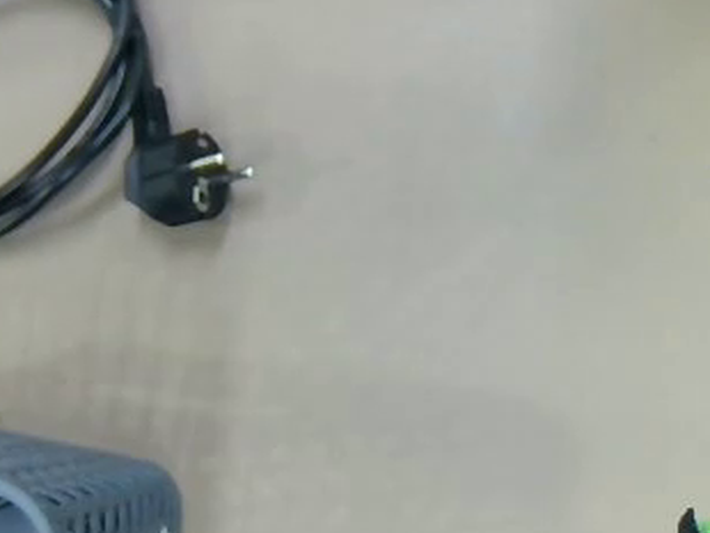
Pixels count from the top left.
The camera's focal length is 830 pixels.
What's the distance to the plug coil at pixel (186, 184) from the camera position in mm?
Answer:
325 mm or so.
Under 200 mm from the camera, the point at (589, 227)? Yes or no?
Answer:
No
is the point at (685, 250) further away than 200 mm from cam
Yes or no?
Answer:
Yes
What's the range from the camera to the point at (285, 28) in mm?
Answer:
Approximately 356 mm.
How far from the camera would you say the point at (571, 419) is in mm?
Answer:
Depth: 319 mm.
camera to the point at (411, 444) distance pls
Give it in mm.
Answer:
328 mm from the camera.
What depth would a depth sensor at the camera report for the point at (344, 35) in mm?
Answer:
Depth: 351 mm.
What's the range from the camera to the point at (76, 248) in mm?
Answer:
361 mm or so.
